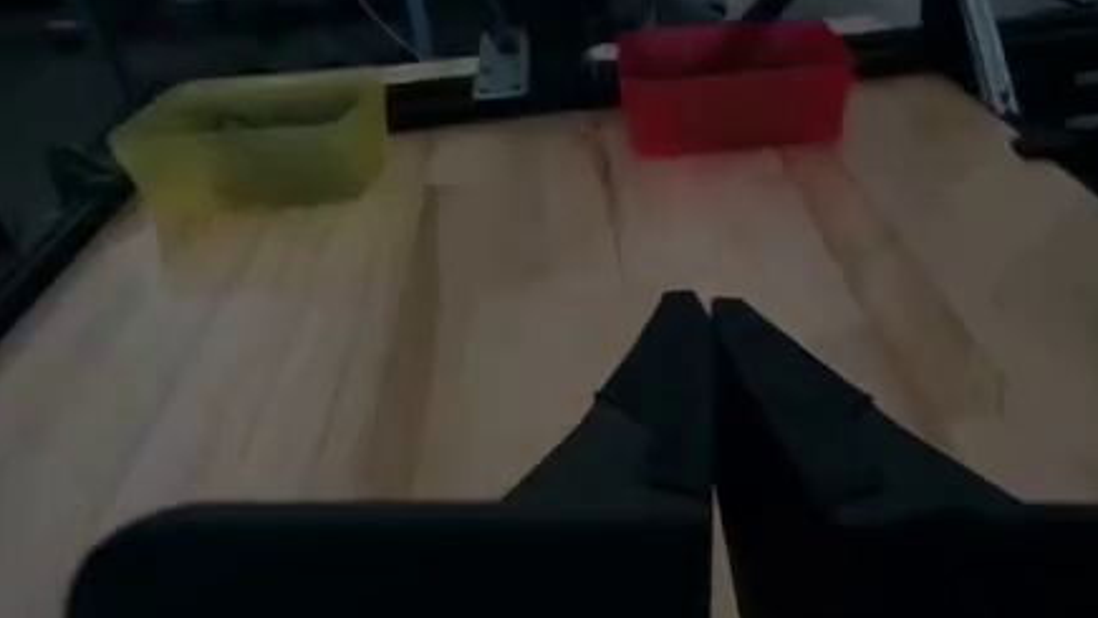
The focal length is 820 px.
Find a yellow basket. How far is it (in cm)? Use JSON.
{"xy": [273, 139], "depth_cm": 60.0}
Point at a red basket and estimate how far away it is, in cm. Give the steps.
Location: (728, 87)
Edge pixels: (621, 95), (852, 79)
Apparent size = sqrt((852 - 621)^2 + (95 - 79)^2) = 232 px
True size ≈ 18.1 cm
Distance from the camera = focal length * true size / apparent size = 820 * 18.1 / 232 = 64.0 cm
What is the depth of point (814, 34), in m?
0.700
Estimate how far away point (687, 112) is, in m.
0.639
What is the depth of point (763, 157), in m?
0.644
